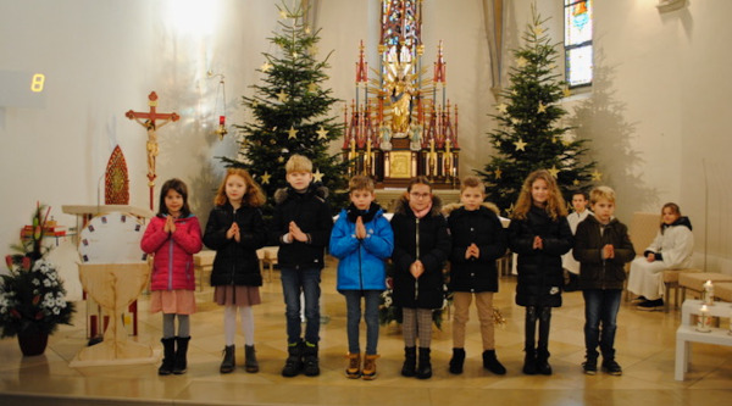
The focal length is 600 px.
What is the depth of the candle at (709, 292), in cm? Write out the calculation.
Edge pixels: (709, 280), (708, 305)
Physical span ≈ 18.3 cm
Span in the image = √((709 − 708)² + (305 − 280)²) = 25 px
Distance = focal length × physical span / span in the image = 600 × 18.3 / 25 = 439.2 cm
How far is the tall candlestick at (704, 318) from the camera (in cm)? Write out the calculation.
Edge pixels: (704, 304), (703, 332)
Physical span ≈ 19.5 cm
Span in the image = √((704 − 703)² + (332 − 304)²) = 28 px
Distance = focal length × physical span / span in the image = 600 × 19.5 / 28 = 417.9 cm
